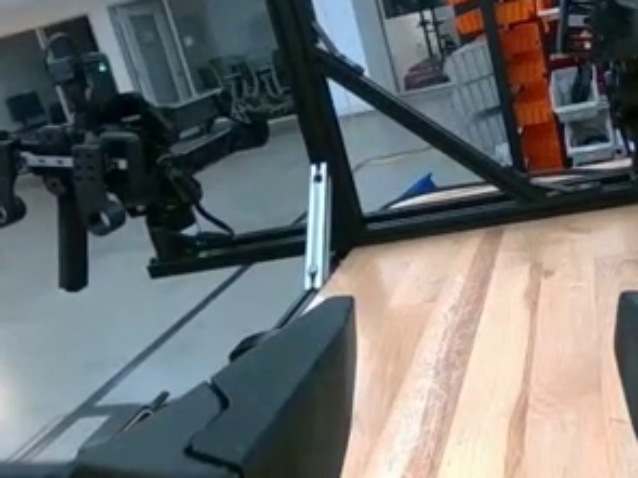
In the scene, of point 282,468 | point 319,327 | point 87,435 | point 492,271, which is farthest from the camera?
point 87,435

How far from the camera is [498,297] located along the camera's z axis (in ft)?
1.947

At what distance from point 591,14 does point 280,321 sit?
0.395m

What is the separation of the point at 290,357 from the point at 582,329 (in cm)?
46.5

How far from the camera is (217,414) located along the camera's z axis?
0.069m

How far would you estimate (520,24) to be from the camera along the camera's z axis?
2645 millimetres

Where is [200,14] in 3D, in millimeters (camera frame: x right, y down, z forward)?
(-917, -1776, 5594)

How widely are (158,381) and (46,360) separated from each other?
2.716ft

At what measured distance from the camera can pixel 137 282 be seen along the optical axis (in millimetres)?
4087

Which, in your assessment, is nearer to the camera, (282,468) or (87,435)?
(282,468)

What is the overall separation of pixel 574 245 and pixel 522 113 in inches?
89.35

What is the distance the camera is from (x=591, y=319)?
513 mm

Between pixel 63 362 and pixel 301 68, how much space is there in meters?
2.796

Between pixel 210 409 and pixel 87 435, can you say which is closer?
pixel 210 409

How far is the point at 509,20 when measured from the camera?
2.670m

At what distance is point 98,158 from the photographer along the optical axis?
81.6 cm

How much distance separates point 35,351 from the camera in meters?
3.471

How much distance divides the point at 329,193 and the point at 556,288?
1.019 ft

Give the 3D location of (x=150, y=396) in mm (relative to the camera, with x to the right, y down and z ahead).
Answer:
(-599, 570, 2683)

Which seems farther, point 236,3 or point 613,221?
point 236,3

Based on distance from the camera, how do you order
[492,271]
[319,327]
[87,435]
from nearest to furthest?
1. [319,327]
2. [492,271]
3. [87,435]

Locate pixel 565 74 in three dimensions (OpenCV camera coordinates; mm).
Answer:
(877, -585, 2370)

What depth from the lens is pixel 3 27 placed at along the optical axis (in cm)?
575.3
